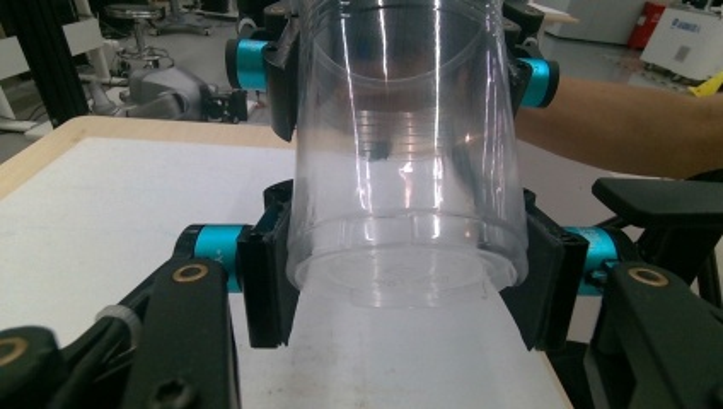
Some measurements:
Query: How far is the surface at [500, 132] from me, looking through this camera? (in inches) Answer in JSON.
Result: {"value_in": 3.4}
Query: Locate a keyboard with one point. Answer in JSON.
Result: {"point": null}
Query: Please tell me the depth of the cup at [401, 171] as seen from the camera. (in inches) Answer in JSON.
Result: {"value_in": 3.1}
